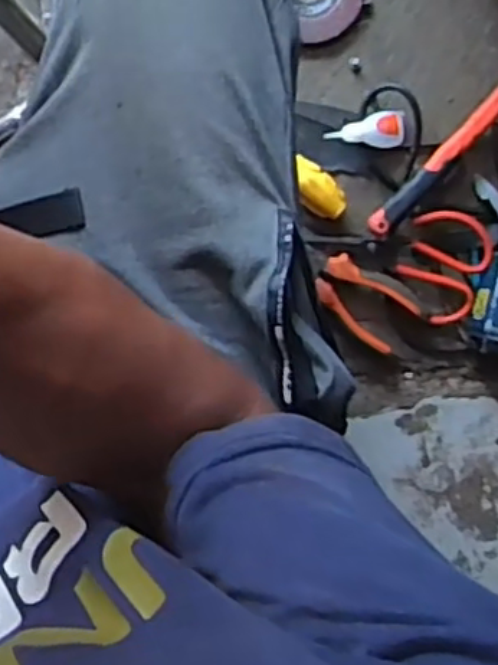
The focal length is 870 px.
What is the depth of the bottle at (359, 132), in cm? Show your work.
Edges: (323, 135), (405, 134)
Real span ≈ 7.4 cm
Span in pixels = √((405 - 323)² + (135 - 134)²) = 82 px
Depth = focal length × real span / span in pixels = 870 × 7.4 / 82 = 78.5 cm
